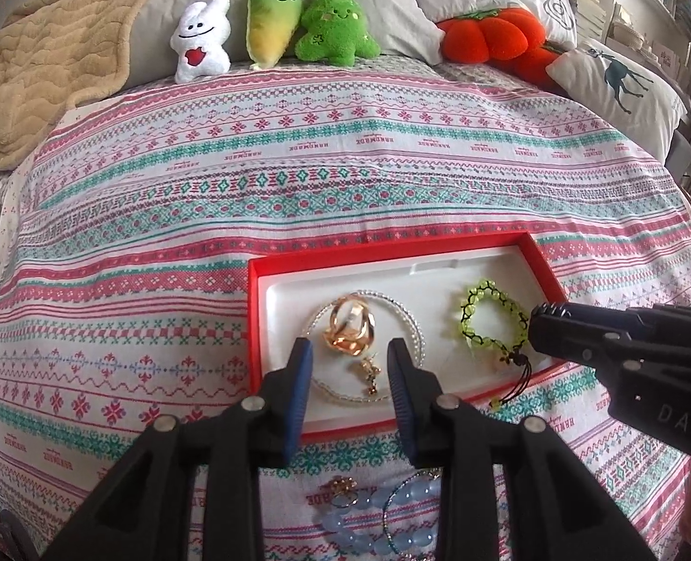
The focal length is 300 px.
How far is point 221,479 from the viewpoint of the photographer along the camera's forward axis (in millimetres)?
47

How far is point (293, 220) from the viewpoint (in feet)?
0.76

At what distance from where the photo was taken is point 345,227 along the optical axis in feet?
0.76

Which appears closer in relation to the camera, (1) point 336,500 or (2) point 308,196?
(1) point 336,500

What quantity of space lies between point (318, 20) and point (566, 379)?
64.0 centimetres

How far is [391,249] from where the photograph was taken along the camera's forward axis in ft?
0.55

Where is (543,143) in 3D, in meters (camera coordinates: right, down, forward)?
(0.291, -0.200, 0.331)

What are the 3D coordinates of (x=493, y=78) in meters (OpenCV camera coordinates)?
(0.339, -0.460, 0.501)

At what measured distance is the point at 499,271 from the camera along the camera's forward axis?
176mm

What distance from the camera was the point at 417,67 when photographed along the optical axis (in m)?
0.52

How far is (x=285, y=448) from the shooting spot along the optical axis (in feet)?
0.21

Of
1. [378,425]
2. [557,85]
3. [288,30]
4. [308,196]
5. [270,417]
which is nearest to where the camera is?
[270,417]

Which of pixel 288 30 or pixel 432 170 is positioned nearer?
pixel 432 170

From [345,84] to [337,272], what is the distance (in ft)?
0.98

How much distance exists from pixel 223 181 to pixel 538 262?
0.26 m

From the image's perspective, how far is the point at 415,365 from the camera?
147 millimetres

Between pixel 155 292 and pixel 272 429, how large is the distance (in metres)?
0.17

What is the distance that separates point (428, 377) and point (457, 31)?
2.728 feet

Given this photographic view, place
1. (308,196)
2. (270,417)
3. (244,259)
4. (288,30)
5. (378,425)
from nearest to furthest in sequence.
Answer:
(270,417), (378,425), (244,259), (308,196), (288,30)

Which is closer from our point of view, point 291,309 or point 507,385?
point 507,385

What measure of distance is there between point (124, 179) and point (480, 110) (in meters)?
0.48

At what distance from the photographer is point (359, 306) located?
0.16m

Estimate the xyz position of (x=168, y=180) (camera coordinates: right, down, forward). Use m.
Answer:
(-0.171, -0.095, 0.239)
